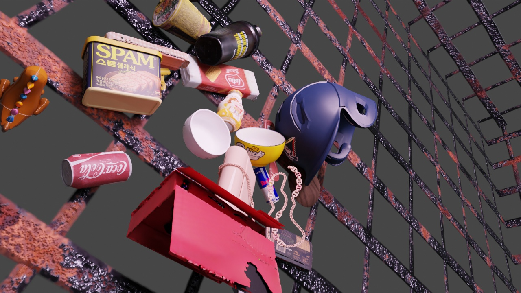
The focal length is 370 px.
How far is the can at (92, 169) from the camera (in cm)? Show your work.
Edges: (61, 173), (131, 165)
Physical size parallel to the image plane ≈ 11.5 cm
Size in the image = sqrt((131 - 61)^2 + (173 - 165)^2) = 70 px
Depth = focal length * physical size / size in the image = 370 * 11.5 / 70 = 60.8 cm
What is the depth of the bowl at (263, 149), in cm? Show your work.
Edges: (234, 143), (284, 143)
Physical size parallel to the image plane ≈ 11.7 cm
Size in the image = 284 - 234 = 50 px
Depth = focal length * physical size / size in the image = 370 * 11.7 / 50 = 86.6 cm
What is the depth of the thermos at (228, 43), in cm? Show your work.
Edges: (194, 50), (262, 33)
Physical size parallel to the image plane ≈ 16.9 cm
Size in the image = sqrt((262 - 194)^2 + (50 - 33)^2) = 70 px
Depth = focal length * physical size / size in the image = 370 * 16.9 / 70 = 89.3 cm
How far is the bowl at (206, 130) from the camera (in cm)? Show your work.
Edges: (206, 109), (206, 158)
Physical size parallel to the image plane ≈ 10.5 cm
Size in the image = 158 - 109 = 49 px
Depth = focal length * physical size / size in the image = 370 * 10.5 / 49 = 79.3 cm
